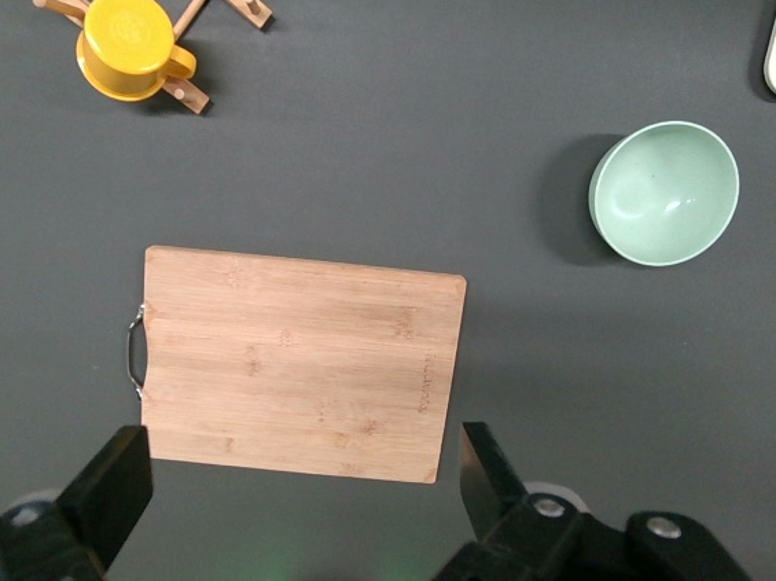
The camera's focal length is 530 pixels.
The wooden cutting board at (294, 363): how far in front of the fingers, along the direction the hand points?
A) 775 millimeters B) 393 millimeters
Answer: B)
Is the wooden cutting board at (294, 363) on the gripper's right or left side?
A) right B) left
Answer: B)
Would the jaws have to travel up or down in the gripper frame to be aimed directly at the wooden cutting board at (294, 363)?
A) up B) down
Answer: B)
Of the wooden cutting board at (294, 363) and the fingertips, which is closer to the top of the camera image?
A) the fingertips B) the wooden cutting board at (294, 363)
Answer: B)
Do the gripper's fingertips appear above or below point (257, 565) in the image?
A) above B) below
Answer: A)
